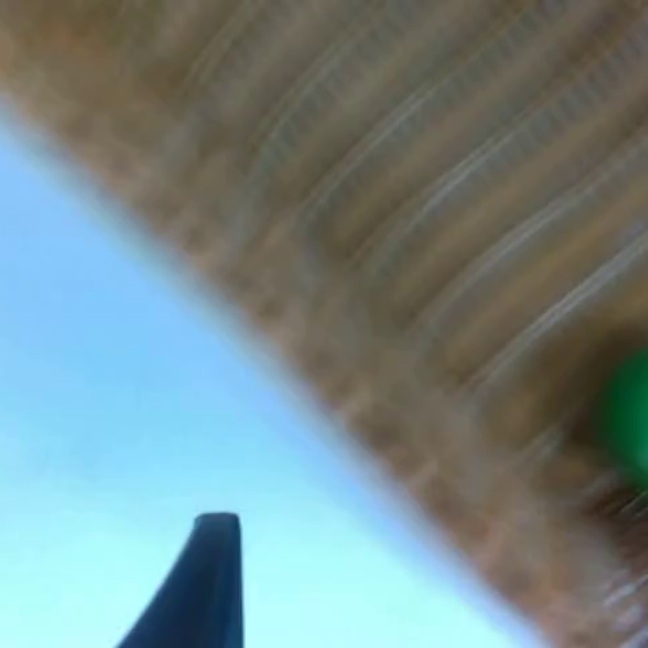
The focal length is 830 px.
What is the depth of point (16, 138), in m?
0.255
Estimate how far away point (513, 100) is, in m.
0.238
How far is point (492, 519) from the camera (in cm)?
22.2
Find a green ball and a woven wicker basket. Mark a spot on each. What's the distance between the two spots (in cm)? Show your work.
Green ball: at (632, 432), depth ~ 21.7 cm
Woven wicker basket: at (419, 185), depth ~ 24.1 cm
Difference across the image ~ 8.5 cm
Depth difference = 24.1 - 21.7 = 2.4 cm
Straight-line distance = sqrt(difference across the image**2 + depth difference**2) = sqrt(8.5**2 + 2.4**2) = 8.8 cm
